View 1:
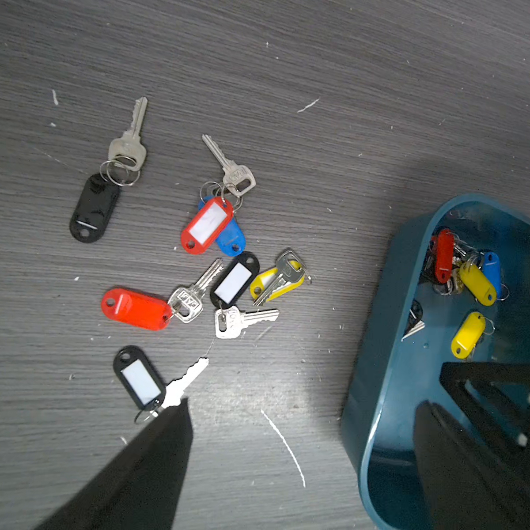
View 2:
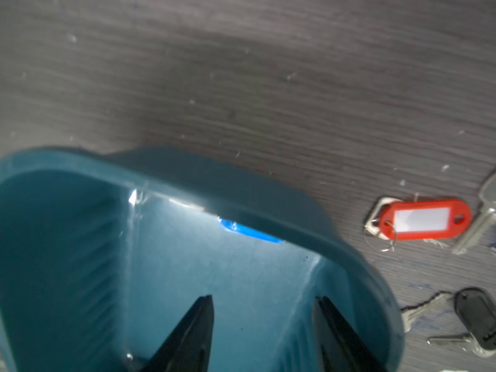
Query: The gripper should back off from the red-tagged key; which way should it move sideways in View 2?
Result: left
